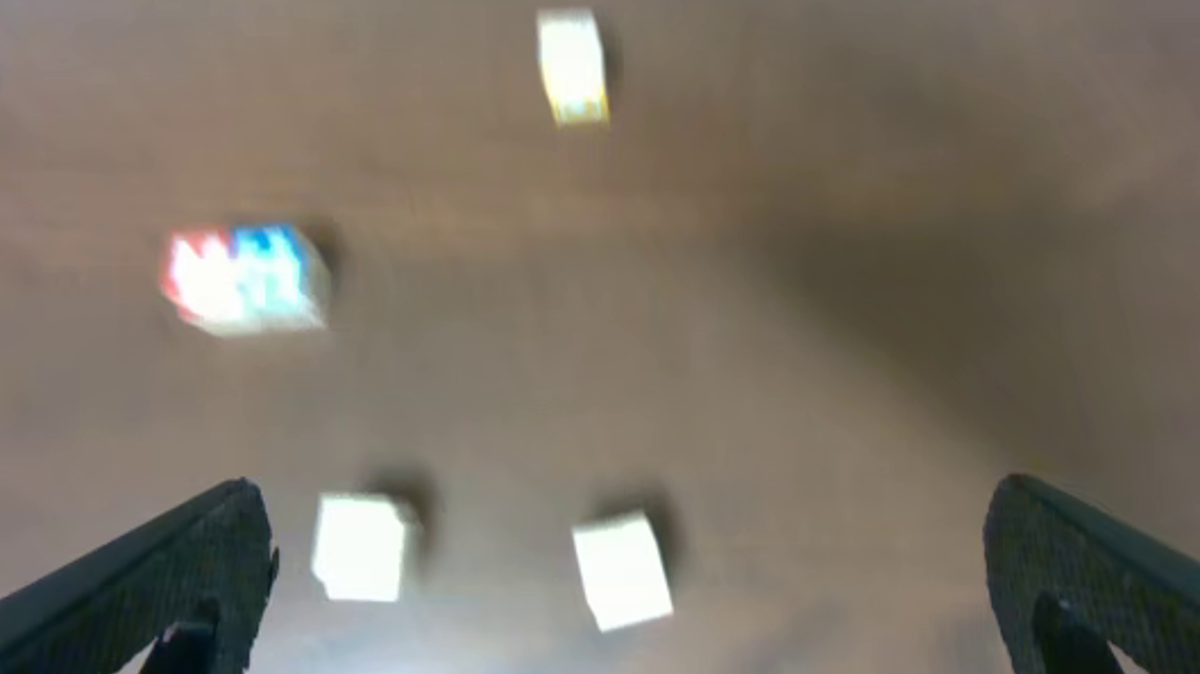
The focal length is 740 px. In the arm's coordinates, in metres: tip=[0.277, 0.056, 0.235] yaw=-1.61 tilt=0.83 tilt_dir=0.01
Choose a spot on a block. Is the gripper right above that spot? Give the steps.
Block: at (615, 548)
Spot straight below the gripper: (649, 560)
Offset right in the picture ≈ -0.013 m
Offset up in the picture ≈ 0.004 m
Picture right, in the arm's axes = (cos(yaw), sin(yaw)) = (cos(-1.61), sin(-1.61)) = (-0.039, -0.999)
Picture up, in the arm's axes = (-sin(yaw), cos(yaw)) = (0.999, -0.039)
Move = offset right · picture right + offset up · picture up = -0.013 · (-0.039, -0.999) + 0.004 · (0.999, -0.039) = (0.005, 0.013) m
Goal = tip + move = (0.277, 0.056) + (0.005, 0.013) = (0.282, 0.069) m
Distance to move = √(0.005² + 0.013²) = 0.014 m
Lined up (within 0.02 m)? 0.014 < 0.02, so yes
